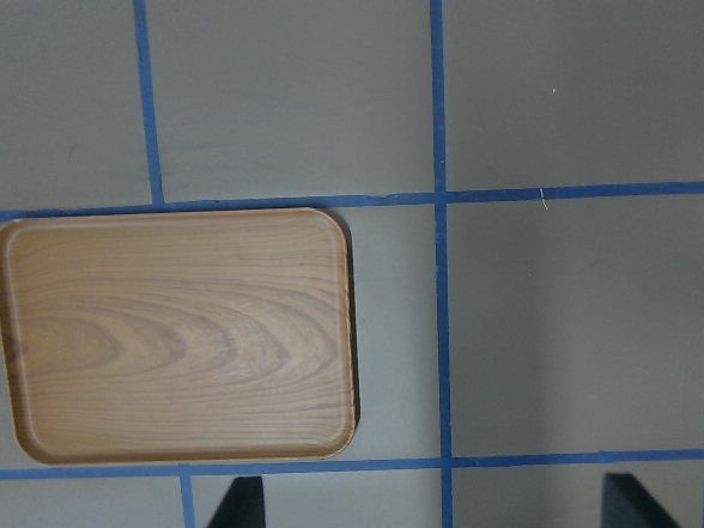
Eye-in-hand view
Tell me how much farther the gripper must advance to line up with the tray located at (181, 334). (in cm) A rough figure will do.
The fingertips would draw even with the tray after a forward move of 33 centimeters.
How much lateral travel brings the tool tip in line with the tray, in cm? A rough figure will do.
Measured sideways from the fingers, the position of the tray is 20 centimeters to the left.
